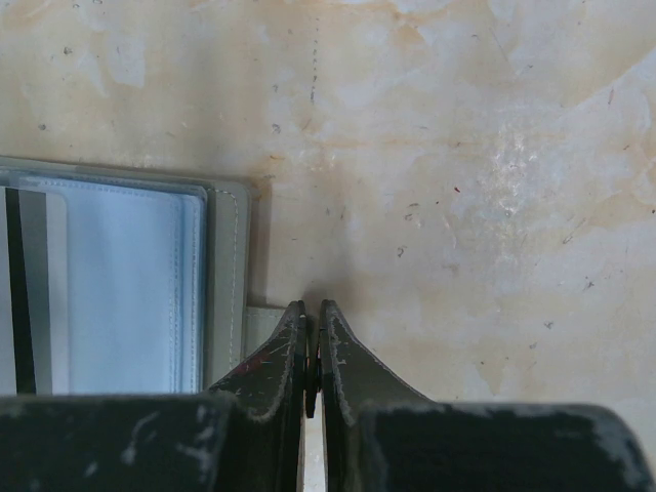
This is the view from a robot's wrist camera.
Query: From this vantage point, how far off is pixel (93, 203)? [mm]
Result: About 139 millimetres from the camera.
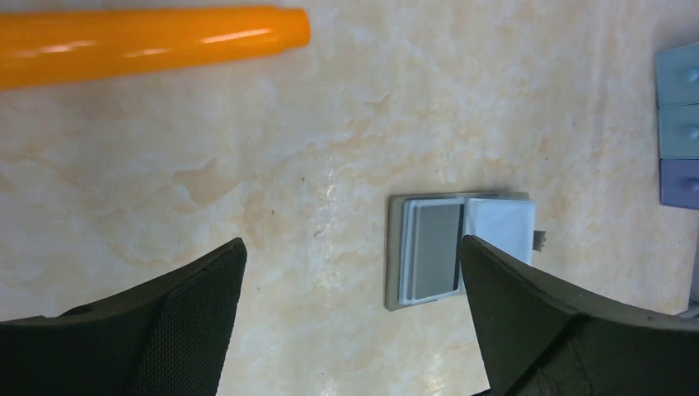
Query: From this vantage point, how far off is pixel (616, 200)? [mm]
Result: About 472 millimetres from the camera.
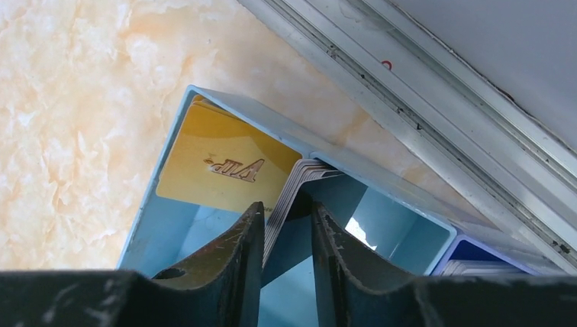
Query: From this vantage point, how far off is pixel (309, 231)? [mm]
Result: About 169 millimetres from the camera.
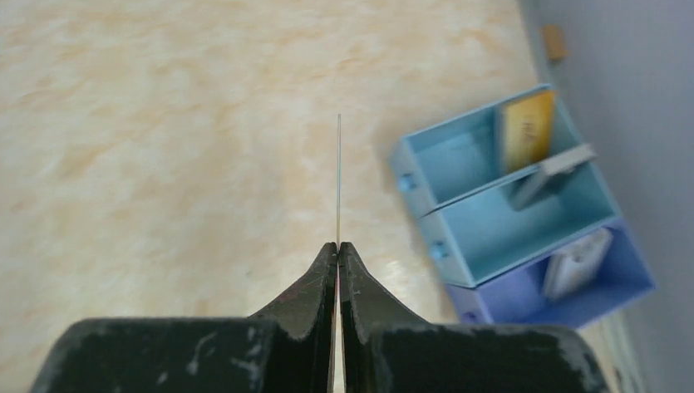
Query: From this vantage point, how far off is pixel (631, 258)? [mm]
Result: About 342 millimetres from the camera.
